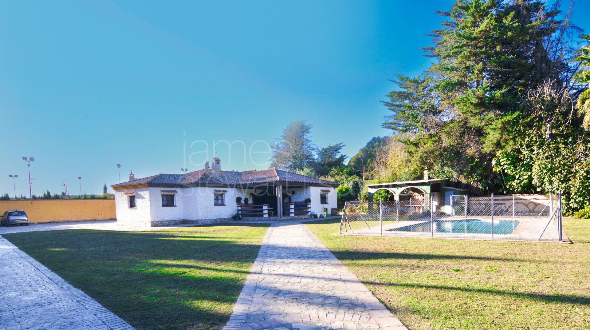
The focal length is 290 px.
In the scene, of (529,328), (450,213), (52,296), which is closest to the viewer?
(529,328)

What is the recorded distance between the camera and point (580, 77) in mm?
12695

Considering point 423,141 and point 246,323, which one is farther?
point 423,141

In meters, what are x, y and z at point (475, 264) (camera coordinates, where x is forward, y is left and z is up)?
(5.93, -3.73, -2.06)

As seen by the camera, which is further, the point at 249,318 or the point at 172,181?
the point at 172,181

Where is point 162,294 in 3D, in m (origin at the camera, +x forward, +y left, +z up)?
(4.59, 2.11, -2.06)

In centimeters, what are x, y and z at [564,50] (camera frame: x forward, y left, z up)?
(1753, -1644, 695)

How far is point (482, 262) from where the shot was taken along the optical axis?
20.2 ft

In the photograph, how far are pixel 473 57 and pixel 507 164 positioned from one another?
7.37 metres

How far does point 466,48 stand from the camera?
19.3m

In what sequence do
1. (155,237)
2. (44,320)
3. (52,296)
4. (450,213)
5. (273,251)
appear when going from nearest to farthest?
1. (44,320)
2. (52,296)
3. (273,251)
4. (155,237)
5. (450,213)

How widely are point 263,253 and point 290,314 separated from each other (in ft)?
14.3

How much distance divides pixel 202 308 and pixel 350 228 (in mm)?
7687

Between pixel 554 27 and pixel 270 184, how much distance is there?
66.5 feet

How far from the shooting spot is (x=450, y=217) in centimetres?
1730

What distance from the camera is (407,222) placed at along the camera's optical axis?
1514cm

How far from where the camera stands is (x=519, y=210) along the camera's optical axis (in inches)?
719

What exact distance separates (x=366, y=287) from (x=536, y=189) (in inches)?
738

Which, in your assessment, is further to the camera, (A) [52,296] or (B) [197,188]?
(B) [197,188]

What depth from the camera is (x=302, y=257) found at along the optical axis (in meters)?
7.32

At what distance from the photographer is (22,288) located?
17.5 feet

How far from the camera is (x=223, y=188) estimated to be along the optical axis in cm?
2055

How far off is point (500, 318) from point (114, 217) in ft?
115
